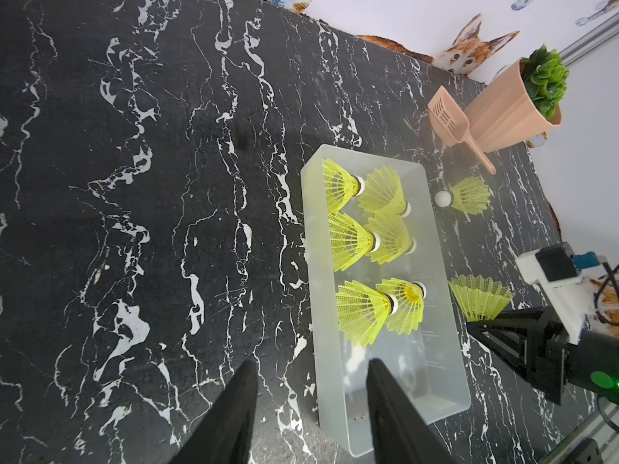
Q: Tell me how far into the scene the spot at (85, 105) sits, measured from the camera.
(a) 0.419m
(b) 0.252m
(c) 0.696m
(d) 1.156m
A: (b) 0.252m
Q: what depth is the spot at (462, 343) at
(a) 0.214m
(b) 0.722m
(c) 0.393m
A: (c) 0.393m
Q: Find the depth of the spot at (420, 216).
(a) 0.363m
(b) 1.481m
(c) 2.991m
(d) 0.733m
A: (a) 0.363m
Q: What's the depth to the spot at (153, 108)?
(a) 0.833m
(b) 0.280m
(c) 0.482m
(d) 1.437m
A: (b) 0.280m
